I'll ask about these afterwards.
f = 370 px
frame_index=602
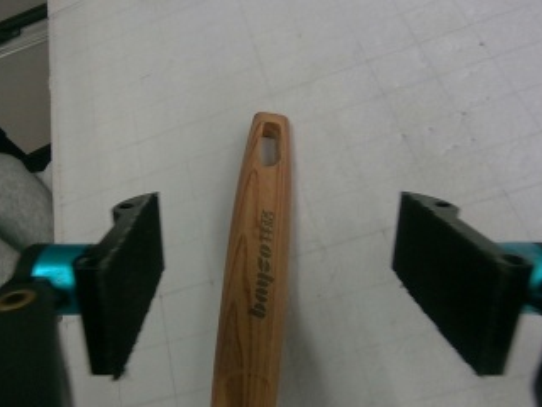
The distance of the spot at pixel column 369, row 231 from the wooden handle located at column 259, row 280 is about 4.9 cm.
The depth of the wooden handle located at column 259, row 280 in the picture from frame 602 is 13.2 cm.
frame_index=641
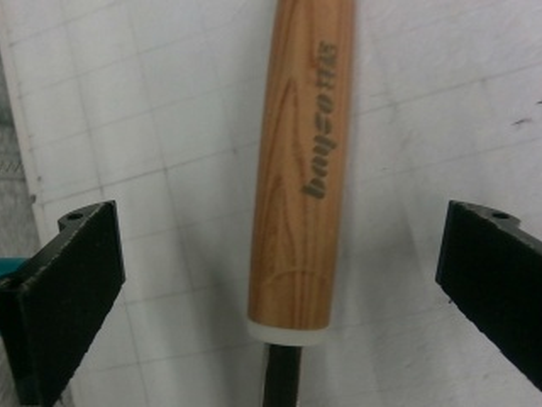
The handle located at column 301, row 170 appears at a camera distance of 9.3 cm.
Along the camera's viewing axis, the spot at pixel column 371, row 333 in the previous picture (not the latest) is 13.7 cm out.
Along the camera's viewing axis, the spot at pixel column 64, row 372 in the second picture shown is 6.5 cm out.
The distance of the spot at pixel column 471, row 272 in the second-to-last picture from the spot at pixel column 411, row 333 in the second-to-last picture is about 6.9 cm.
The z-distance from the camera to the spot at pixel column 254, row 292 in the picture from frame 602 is 13.0 cm.
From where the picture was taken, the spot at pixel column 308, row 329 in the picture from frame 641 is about 9.3 cm away.
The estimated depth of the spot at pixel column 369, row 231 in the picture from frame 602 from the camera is 14.9 cm.
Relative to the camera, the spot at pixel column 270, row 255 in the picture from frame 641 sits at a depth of 9.3 cm.
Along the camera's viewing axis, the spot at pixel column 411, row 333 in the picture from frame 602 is 13.5 cm out.
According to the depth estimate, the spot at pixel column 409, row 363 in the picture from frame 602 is 13.2 cm from the camera.
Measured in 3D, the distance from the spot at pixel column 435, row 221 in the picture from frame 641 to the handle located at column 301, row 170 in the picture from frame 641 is 4.3 cm.
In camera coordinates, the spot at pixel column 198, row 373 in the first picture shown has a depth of 14.1 cm.
